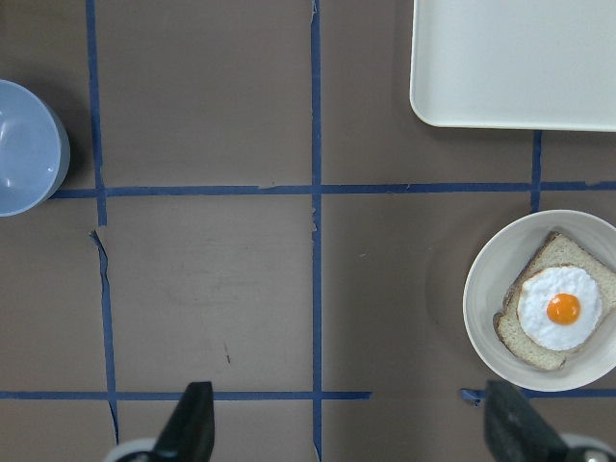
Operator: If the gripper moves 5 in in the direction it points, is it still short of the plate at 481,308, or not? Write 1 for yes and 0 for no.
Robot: 1
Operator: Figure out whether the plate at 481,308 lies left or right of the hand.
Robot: right
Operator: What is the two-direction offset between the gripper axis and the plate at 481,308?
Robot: 6.9 in to the right, 2.5 in down
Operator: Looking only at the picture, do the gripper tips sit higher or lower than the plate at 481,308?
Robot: lower
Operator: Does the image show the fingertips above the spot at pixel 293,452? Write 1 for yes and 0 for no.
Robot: 1
